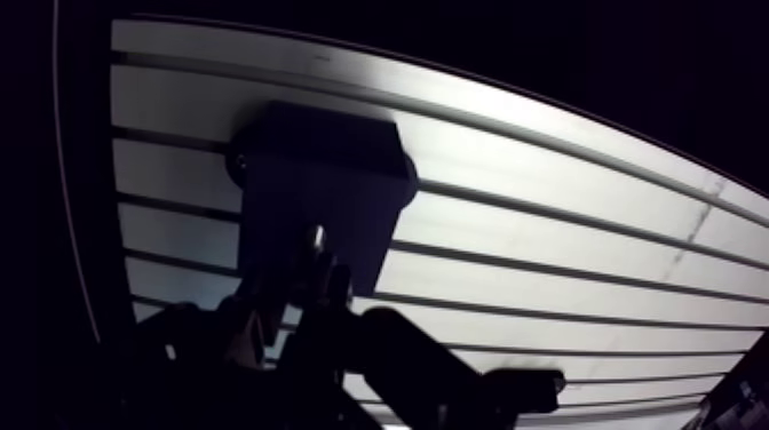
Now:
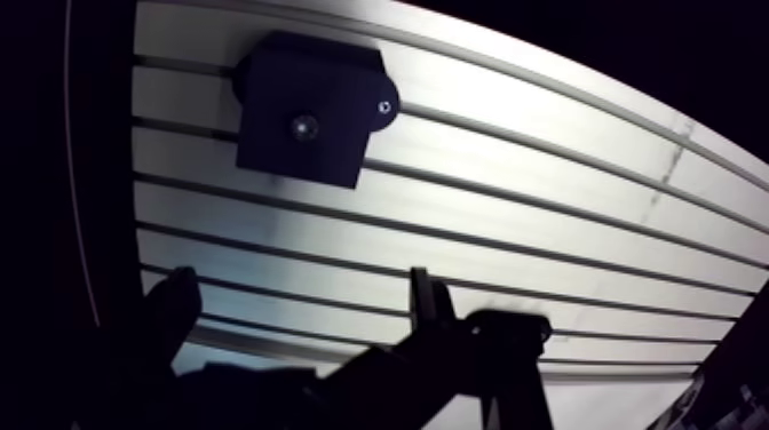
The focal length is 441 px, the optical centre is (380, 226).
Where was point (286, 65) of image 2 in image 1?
[291, 171]
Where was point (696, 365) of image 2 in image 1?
[703, 395]
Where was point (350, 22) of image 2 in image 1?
[361, 89]
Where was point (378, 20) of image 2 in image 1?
[394, 88]
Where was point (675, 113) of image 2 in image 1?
[707, 173]
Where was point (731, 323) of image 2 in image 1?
[741, 355]
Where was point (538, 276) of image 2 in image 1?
[555, 336]
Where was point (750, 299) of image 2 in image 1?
[760, 333]
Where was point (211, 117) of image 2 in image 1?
[205, 195]
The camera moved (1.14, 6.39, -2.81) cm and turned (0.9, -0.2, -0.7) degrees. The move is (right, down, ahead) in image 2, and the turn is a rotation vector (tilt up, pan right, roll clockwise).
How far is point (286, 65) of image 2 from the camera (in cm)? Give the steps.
Same point in image 1: (291, 171)
Lens distortion: too large to triangulate
Depth by eye ≈ 21.9 cm
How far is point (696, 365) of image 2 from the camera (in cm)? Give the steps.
Same point in image 1: (703, 395)
Lens distortion: too large to triangulate
Depth by eye ≈ 55.0 cm
